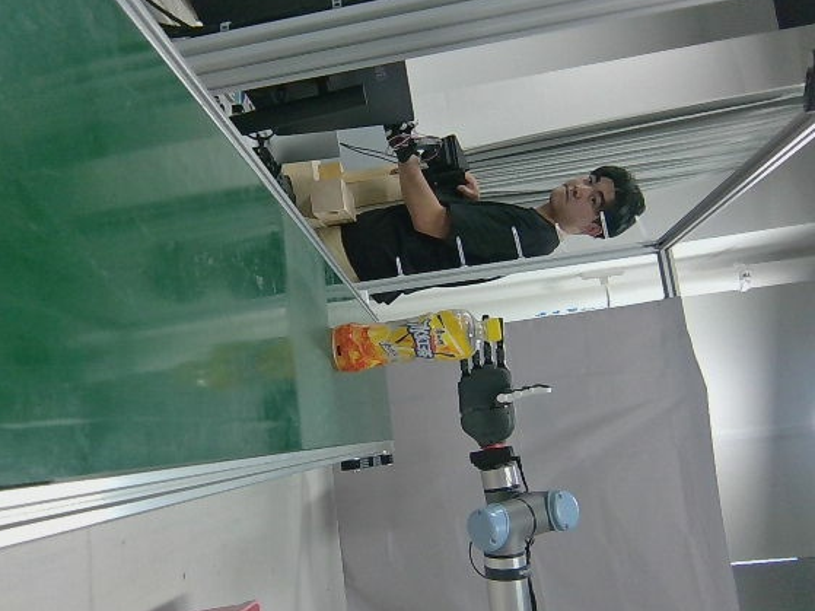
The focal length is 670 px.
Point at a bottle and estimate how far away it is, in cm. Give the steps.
Pixel: (369, 350)
Edges: (415, 318), (419, 358)
Span in pixels = √((419 - 415)² + (358 - 318)²) = 40 px
Physical span ≈ 6.0 cm
Distance = focal length · physical span / span in pixels = 670 · 6.0 / 40 = 100.5 cm
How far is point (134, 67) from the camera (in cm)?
36.4
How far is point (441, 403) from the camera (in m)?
1.717
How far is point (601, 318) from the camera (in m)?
1.679
